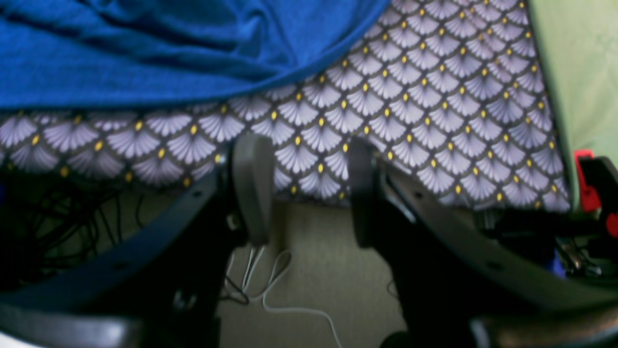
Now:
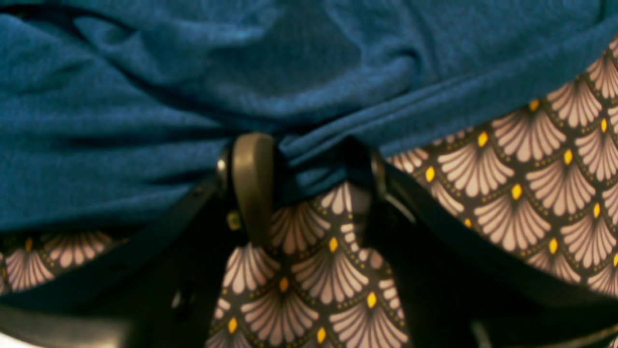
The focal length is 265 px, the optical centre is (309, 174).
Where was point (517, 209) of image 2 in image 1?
[324, 89]
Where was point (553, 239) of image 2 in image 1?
[344, 103]
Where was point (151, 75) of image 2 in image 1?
[120, 17]
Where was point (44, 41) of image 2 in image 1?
out of view
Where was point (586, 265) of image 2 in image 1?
[364, 115]
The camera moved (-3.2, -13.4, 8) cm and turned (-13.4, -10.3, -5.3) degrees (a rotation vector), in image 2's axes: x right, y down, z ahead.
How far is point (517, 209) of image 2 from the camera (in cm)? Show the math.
In image 1: (324, 89)
Lens distortion: small
Corrected for the turn = (324, 89) rotated by (13.4, 10.3, 5.3) degrees = (390, 14)
Shift in y = 14 − 209 = -195 px
Pixels from centre = 14 − 174 = -160 px
Depth = (focal length × move down − pixels from centre × move ahead) / shift = (265 × (-13.4) − (-160) × 8) / (-195) = (-3551 − (-1280)) / (-195) = -2271 / (-195) = 11.6 cm
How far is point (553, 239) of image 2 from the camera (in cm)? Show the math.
In image 1: (344, 103)
Lens distortion: small
Corrected for the turn = (344, 103) rotated by (13.4, 10.3, 5.3) degrees = (411, 32)
Shift in y = 32 − 239 = -207 px
Pixels from centre = 32 − 174 = -142 px
Depth = (focal length × move down − pixels from centre × move ahead) / shift = (265 × (-13.4) − (-142) × 8) / (-207) = (-3551 − (-1136)) / (-207) = -2415 / (-207) = 11.7 cm
